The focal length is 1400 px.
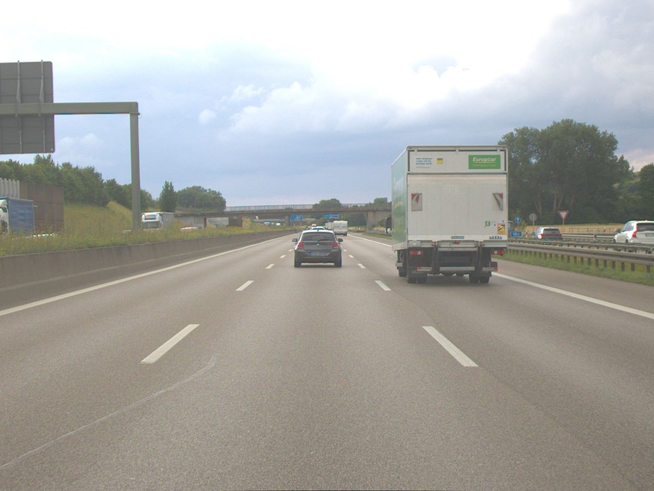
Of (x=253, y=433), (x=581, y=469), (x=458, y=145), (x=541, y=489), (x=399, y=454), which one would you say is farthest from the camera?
(x=458, y=145)

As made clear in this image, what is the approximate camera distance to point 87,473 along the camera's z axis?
8.53 m

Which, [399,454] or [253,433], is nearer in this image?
[399,454]

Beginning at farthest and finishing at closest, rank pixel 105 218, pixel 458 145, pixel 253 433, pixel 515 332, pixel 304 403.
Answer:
pixel 105 218, pixel 458 145, pixel 515 332, pixel 304 403, pixel 253 433

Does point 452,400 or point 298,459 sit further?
point 452,400

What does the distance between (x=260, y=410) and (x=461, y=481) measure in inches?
130

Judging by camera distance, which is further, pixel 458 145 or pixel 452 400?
pixel 458 145

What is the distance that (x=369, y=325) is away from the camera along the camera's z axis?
68.8 feet

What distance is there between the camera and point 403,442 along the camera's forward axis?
32.4ft

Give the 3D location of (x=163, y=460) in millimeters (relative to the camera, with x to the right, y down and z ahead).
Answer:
(-1041, 1364, 8949)

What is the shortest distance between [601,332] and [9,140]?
5090 cm

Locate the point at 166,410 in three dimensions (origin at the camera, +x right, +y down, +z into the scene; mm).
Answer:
(-1308, 1332, 11386)

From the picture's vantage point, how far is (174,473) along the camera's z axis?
8572 mm

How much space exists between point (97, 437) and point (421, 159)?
2419 centimetres

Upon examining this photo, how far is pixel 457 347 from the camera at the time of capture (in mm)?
17208

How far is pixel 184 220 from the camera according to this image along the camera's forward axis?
71.6 m

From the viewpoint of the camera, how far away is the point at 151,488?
26.2ft

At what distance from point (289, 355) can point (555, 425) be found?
239 inches

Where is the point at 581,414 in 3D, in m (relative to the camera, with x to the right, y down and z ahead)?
(2.05, 1.35, 11.31)

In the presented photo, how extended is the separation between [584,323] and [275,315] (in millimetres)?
5177

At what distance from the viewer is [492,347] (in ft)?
57.0

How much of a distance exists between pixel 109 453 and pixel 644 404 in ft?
16.3

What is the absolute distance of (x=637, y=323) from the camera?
69.7ft
